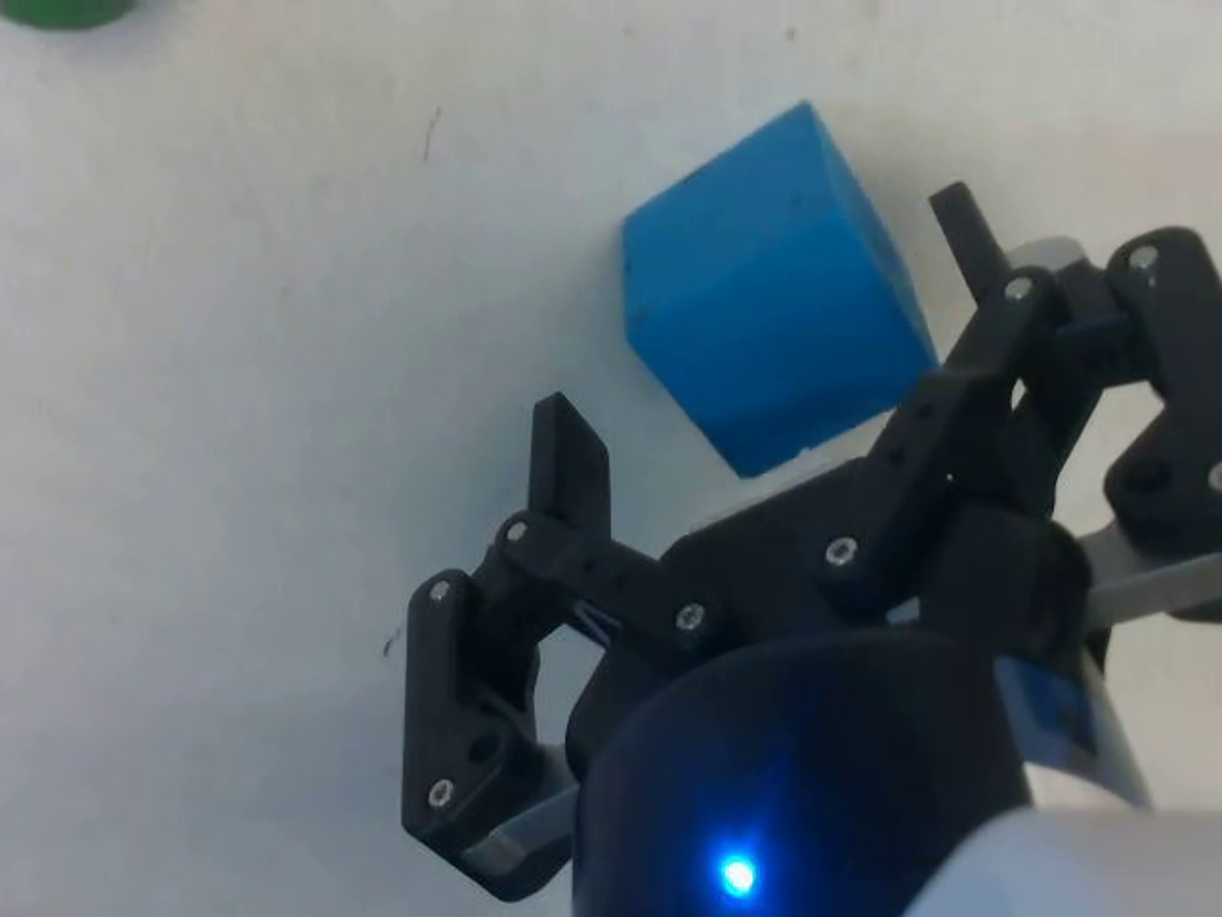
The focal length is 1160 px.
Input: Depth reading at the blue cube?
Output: 22.8 cm
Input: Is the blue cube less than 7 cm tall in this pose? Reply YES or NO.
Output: YES
